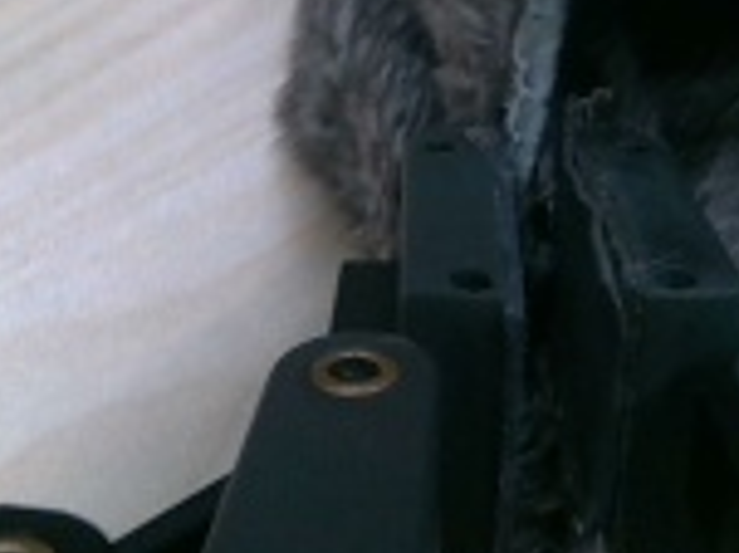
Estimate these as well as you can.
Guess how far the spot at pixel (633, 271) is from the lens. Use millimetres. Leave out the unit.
81
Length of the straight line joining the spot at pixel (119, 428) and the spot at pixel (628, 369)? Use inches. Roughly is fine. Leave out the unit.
3
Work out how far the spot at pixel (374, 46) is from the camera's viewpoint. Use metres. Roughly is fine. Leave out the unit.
0.15
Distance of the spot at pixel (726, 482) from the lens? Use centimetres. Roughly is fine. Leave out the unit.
8
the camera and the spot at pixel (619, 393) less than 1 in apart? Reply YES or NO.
NO
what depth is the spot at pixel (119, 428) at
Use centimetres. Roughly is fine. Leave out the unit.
15
